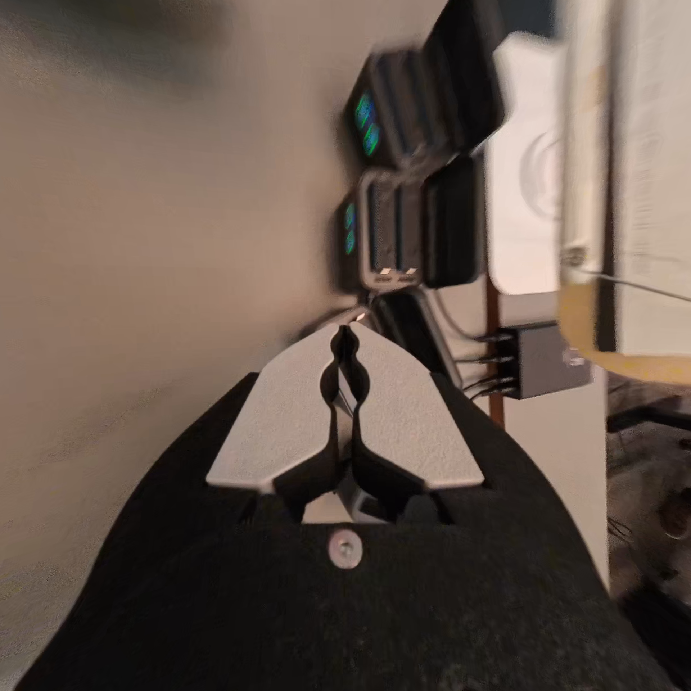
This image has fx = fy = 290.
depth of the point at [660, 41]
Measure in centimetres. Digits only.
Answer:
14.5
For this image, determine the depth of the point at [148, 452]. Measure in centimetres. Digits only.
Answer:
20.2
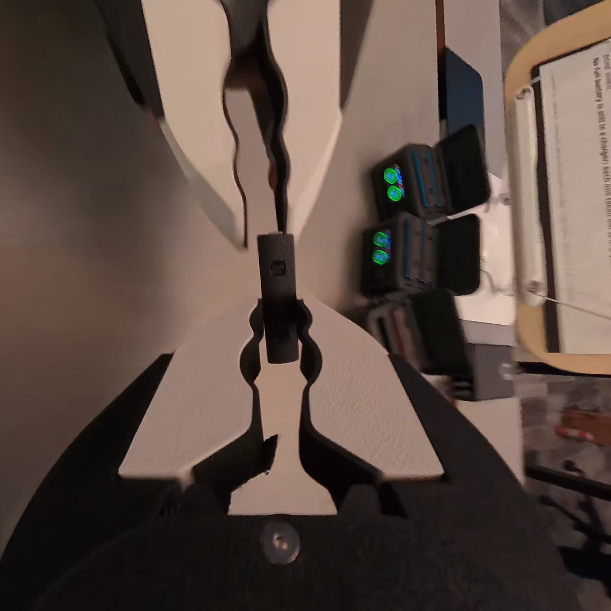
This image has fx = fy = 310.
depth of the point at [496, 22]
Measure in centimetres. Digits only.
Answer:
58.2
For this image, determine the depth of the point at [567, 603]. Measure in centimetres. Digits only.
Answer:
4.7
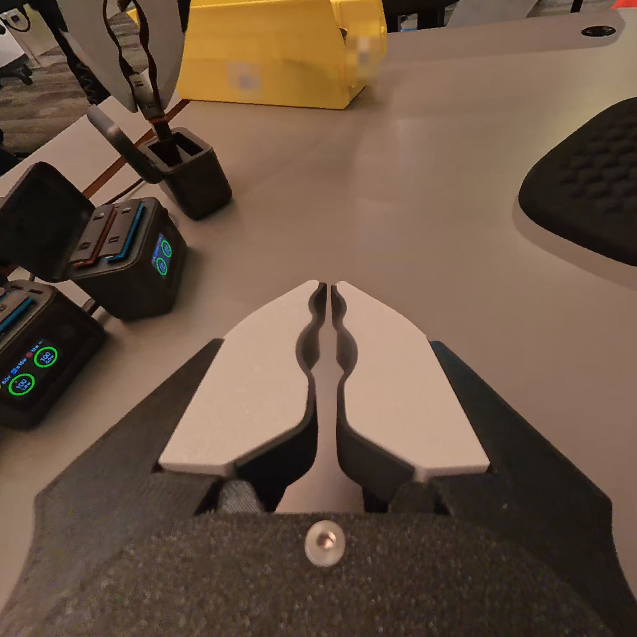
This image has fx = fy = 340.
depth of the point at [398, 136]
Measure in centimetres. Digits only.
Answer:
33.3
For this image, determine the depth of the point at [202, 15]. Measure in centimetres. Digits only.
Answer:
36.7
